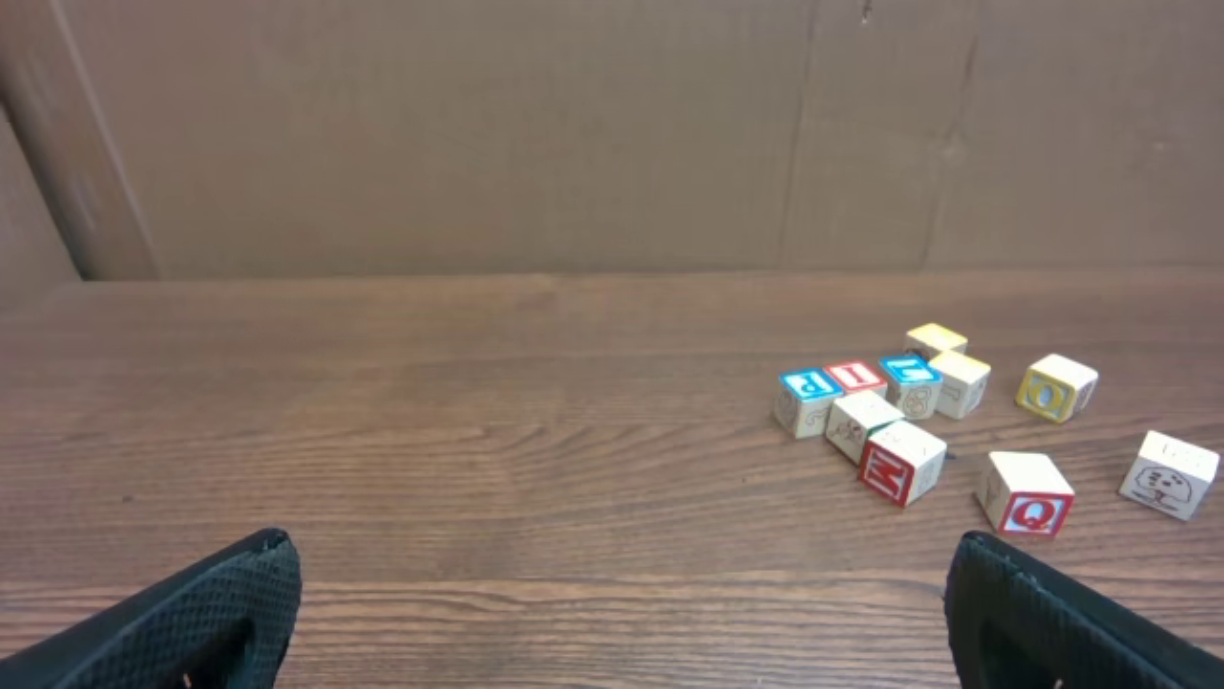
To be in the horizontal centre of the wrist-camera image, the pale wooden block at pixel [903, 456] would need to be nudged to the left.
For horizontal centring in the image, the yellow cube at pixel [1060, 381] has to move to the left.
